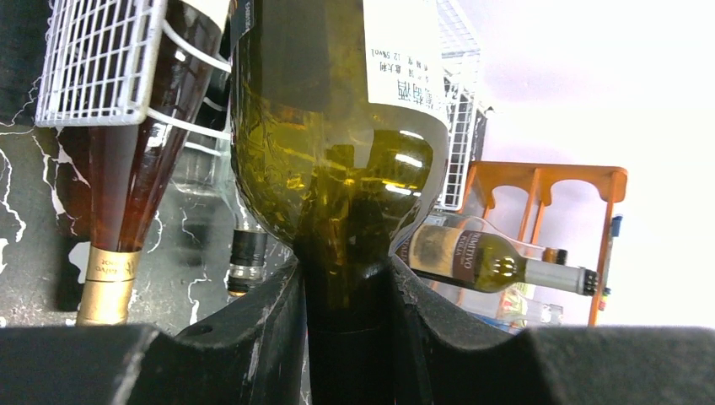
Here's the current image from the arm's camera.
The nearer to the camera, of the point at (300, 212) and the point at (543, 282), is the point at (300, 212).
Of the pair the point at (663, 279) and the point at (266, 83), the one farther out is the point at (663, 279).
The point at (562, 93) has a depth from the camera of 31.0 inches.
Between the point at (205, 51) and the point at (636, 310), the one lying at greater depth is the point at (636, 310).
